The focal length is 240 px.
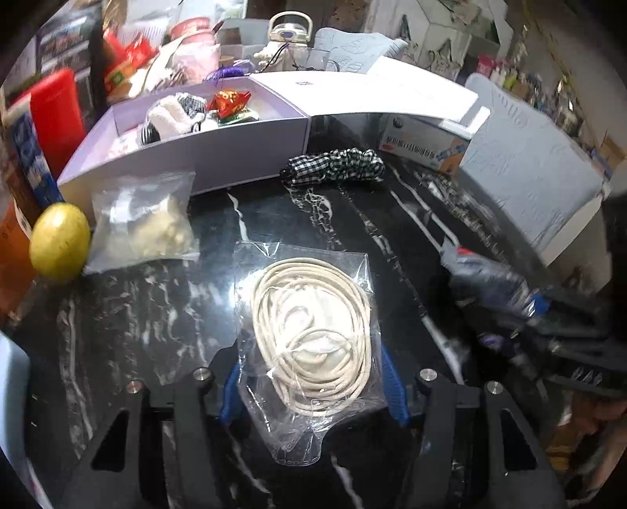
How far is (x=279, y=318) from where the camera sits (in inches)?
4.33

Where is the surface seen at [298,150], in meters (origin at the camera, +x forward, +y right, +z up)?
(0.197, -0.012, 0.101)

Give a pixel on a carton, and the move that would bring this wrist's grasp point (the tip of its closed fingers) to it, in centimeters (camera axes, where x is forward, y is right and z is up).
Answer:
(427, 143), offset (12.5, 14.9, 19.1)

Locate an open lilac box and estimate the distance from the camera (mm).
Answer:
[188, 153], 150 mm

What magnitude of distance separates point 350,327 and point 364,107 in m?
0.205

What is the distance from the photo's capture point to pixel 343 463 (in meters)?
0.090

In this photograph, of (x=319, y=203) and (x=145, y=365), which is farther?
(x=319, y=203)

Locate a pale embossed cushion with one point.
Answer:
(529, 172)

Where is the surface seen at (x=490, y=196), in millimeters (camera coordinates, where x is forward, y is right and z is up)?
(286, 275, 106)

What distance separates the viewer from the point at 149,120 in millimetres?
167

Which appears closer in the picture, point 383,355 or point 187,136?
point 383,355

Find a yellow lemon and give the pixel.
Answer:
(59, 241)

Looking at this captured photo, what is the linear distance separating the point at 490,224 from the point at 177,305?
328mm

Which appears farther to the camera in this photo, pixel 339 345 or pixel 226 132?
pixel 226 132

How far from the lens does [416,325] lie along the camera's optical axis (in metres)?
0.143

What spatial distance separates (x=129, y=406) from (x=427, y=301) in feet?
0.582

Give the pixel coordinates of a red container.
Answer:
(59, 114)

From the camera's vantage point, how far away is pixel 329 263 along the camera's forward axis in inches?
5.55

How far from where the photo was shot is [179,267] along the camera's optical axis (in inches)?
5.60

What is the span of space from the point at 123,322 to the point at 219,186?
0.134 m

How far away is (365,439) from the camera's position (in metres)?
0.099

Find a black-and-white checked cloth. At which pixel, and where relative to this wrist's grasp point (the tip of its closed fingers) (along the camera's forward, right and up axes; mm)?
(333, 166), offset (71, 19, 122)

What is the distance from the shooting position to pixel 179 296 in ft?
0.428
